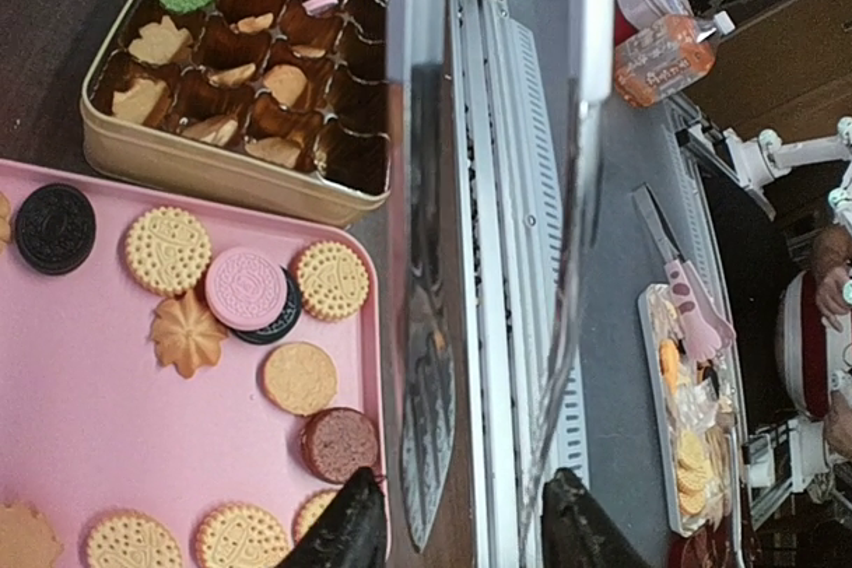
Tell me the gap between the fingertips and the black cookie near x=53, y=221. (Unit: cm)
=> About 22.8 cm.
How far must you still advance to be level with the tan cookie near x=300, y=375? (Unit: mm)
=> About 129 mm.
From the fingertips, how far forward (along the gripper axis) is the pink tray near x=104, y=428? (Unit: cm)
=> About 5.6 cm.
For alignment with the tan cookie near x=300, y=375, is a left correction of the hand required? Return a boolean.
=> True
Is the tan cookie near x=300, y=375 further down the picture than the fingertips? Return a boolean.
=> False.
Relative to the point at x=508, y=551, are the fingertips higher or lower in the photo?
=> Higher.
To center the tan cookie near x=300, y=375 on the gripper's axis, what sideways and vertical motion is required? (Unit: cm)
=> 9.1 cm left / 7.9 cm down.
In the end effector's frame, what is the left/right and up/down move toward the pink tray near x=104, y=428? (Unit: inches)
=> 6.9 in left / 2.6 in down.
